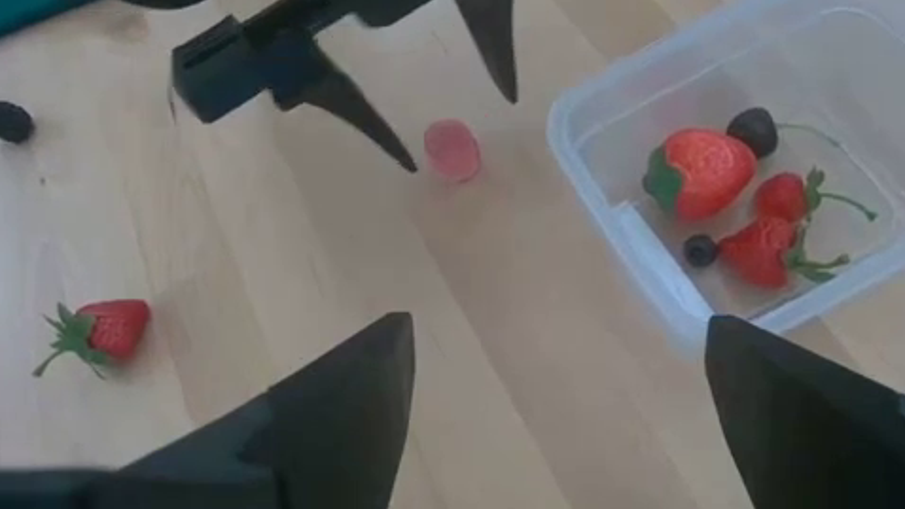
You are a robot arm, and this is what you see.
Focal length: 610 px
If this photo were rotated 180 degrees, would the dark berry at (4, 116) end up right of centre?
yes
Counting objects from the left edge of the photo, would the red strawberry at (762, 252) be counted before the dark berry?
no
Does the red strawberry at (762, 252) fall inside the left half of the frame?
no
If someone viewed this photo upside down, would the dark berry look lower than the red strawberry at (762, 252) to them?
yes
